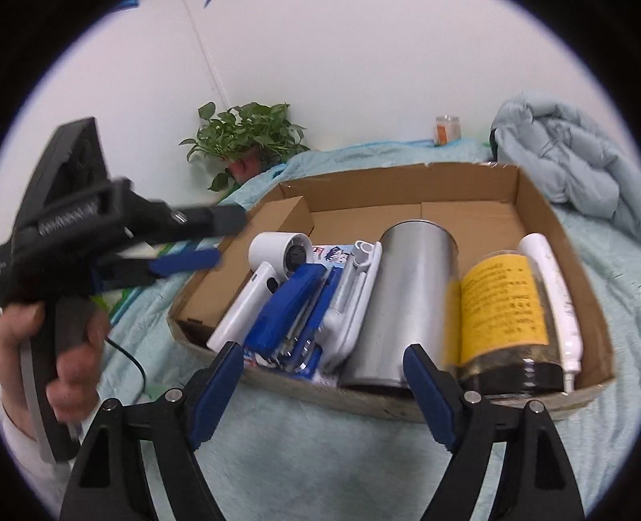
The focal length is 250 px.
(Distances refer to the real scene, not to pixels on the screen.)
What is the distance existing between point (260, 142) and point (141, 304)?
0.629 metres

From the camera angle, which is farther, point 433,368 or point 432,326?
point 432,326

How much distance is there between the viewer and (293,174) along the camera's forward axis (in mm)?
719

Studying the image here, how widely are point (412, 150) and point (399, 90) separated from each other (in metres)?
0.248

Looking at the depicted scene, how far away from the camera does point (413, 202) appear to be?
39.3cm

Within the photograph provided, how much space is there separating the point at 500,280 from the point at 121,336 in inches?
21.23

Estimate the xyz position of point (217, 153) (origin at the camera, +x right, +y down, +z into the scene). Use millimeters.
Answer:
(-388, -452, 773)

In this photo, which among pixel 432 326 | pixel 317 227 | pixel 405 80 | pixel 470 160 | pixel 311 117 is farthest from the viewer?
pixel 311 117

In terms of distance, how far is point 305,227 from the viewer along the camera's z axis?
0.412m

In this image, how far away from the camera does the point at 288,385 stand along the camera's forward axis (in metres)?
0.175

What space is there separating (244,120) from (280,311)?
815 millimetres

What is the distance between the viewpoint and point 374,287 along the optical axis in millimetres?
182

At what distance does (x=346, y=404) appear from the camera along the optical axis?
0.165m

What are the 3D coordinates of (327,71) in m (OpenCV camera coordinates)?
(0.019, -0.723, 0.652)

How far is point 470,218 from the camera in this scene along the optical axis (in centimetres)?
31.4

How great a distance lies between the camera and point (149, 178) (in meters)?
0.630

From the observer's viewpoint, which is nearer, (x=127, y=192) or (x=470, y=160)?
(x=127, y=192)
